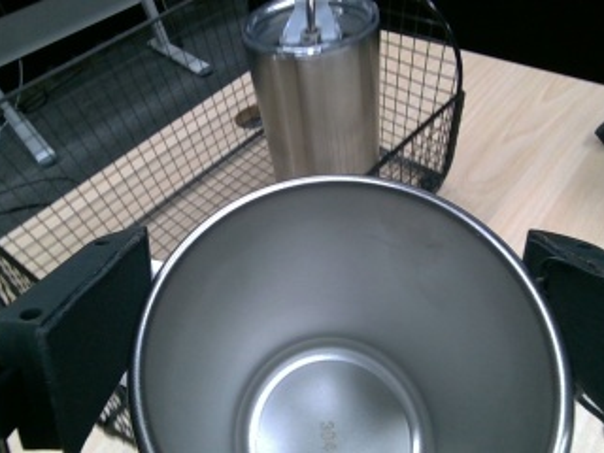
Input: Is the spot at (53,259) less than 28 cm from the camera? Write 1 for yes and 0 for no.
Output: 0
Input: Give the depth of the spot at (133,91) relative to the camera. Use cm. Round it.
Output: ~171 cm
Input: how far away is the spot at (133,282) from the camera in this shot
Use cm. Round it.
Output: ~8 cm
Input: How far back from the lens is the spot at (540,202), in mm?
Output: ~359 mm
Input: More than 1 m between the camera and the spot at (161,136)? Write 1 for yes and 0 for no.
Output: 0
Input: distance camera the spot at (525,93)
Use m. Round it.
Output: ~0.46 m
